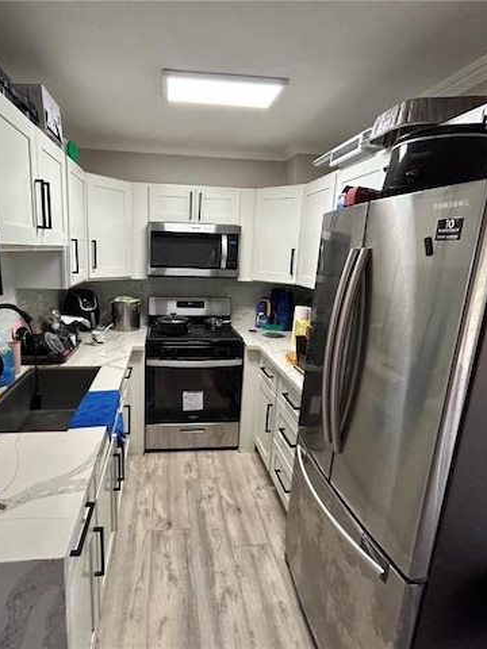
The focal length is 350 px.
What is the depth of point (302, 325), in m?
2.596
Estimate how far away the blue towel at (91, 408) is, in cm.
149.5
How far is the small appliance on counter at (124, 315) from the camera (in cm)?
294.1
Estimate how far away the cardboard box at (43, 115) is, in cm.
165.0
